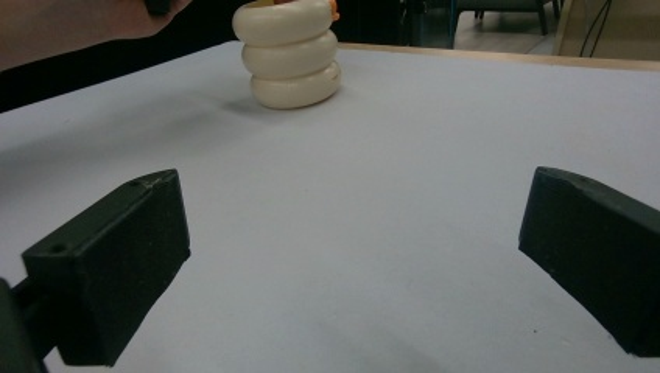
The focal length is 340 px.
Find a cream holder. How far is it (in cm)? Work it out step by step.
Location: (287, 36)
Edges: (243, 59), (337, 44)
Apparent span = √((337 − 243)² + (59 − 44)²) = 95 px
Actual span ≈ 9.7 cm
Depth = focal length × actual span ÷ apparent span = 340 × 9.7 ÷ 95 = 34.7 cm
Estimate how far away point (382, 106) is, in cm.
33.5
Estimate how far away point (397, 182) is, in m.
0.227
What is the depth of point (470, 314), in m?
0.143
